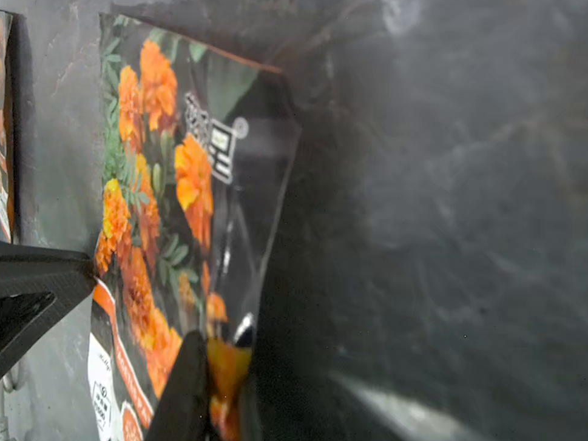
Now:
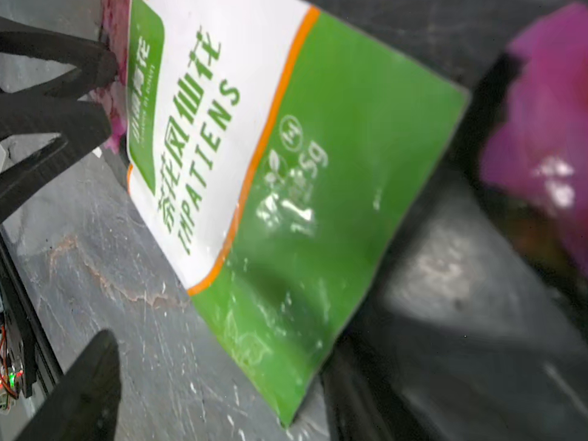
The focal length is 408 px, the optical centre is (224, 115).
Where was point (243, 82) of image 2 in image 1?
out of view
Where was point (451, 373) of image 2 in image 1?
out of view
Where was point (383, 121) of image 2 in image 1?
out of view
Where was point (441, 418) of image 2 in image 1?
out of view
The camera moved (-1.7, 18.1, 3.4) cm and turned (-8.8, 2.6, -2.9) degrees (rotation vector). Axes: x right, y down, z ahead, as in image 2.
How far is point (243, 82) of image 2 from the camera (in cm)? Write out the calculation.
Same point in image 1: out of view, so can't triangulate
Depth by eye ≈ 9.9 cm
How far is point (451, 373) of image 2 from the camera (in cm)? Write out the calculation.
Same point in image 1: out of view, so can't triangulate
Depth by eye ≈ 7.6 cm
